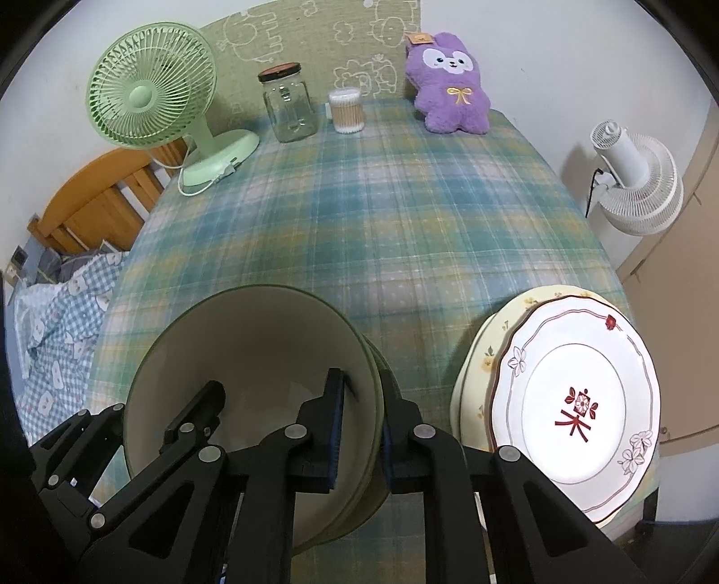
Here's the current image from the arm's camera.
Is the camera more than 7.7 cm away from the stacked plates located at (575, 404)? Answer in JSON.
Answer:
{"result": true}
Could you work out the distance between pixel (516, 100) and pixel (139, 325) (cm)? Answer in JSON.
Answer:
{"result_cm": 81.2}
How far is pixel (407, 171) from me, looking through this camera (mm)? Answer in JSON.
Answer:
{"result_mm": 335}
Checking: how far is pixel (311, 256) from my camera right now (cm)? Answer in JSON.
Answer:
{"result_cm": 28.2}
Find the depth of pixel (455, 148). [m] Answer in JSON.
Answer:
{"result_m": 0.358}
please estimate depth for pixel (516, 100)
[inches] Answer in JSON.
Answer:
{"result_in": 16.3}
